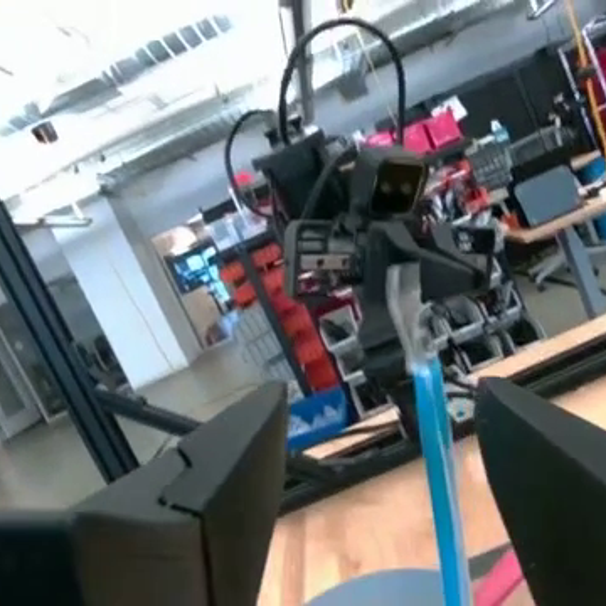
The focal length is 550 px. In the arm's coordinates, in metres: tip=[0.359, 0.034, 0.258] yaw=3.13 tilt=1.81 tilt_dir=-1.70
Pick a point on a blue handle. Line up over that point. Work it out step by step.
Blue handle: pixel (435, 441)
Going straight down, the gripper lands at: (435, 514)
Offset right in the picture ≈ 0.007 m
Offset up in the picture ≈ 0.004 m
Picture right, in the arm's axes = (cos(yaw), sin(yaw)) = (cos(3.13), sin(3.13)) = (-1.000, 0.012)
Picture up, in the arm's axes = (-sin(yaw), cos(yaw)) = (-0.012, -1.000)
Move = offset right × picture right + offset up × picture up = 0.007 × (-1.000, 0.012) + 0.004 × (-0.012, -1.000) = (-0.007, -0.004) m
New position = tip + move = (0.359, 0.034) + (-0.007, -0.004) = (0.352, 0.030) m
Distance to move = √((-0.007)² + (-0.004)²) = 0.008 m
Already lined up (within 0.02 m)? 0.008 < 0.02, so yes
